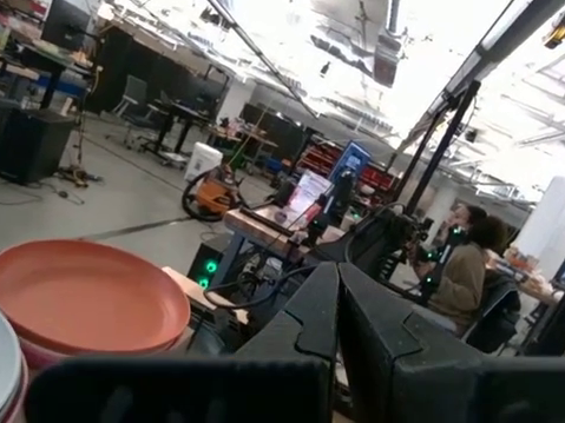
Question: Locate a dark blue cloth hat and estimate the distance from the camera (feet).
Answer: not in this picture

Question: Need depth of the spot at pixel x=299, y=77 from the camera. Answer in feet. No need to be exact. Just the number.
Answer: 17

